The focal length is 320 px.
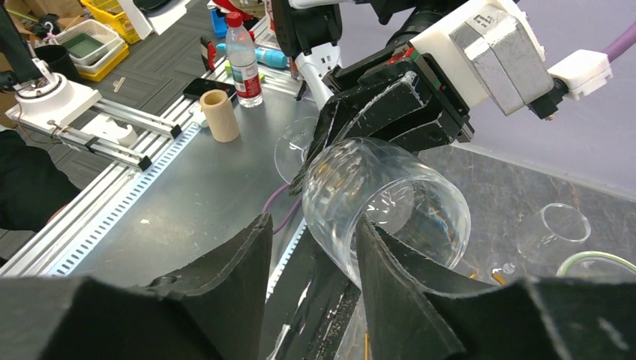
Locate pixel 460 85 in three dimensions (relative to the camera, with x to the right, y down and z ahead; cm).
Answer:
(8.7, -5.8, 19.4)

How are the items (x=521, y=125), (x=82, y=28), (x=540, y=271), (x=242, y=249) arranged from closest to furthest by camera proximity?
(x=242, y=249), (x=540, y=271), (x=521, y=125), (x=82, y=28)

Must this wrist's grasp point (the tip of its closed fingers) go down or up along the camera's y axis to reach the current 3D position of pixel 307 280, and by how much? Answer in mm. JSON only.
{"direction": "down", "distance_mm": 157}

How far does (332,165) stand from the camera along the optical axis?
0.546 feet

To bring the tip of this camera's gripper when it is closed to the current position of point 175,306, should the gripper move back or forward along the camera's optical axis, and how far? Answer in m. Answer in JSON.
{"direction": "back", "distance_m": 0.104}

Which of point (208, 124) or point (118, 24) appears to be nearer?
point (208, 124)

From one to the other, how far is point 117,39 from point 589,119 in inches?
108.00

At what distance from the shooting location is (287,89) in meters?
0.870

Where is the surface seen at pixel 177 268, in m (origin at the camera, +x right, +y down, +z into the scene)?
(-0.253, 0.158, 0.586)

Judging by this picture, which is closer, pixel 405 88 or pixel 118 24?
pixel 405 88

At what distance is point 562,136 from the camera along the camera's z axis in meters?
0.683

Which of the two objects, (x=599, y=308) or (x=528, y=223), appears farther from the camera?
(x=528, y=223)

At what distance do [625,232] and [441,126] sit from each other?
2.171ft

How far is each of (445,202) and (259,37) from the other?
1012mm

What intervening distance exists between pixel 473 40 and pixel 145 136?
803 mm

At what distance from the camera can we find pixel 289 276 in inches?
22.52

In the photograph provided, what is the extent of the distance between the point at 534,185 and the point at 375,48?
0.448 m

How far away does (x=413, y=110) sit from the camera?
196mm

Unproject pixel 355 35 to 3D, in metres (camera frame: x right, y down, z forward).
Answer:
(0.086, -0.323, 0.717)

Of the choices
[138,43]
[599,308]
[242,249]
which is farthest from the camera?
[138,43]

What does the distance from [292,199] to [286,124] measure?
221 mm

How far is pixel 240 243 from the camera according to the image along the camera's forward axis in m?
0.103

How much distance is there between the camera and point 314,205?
167 mm

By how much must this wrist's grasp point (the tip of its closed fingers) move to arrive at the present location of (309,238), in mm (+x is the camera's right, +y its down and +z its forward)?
(-12, 90, 462)

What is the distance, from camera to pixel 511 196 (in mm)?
658

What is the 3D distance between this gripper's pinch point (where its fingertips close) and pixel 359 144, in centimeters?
4.8

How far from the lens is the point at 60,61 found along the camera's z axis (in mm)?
2030
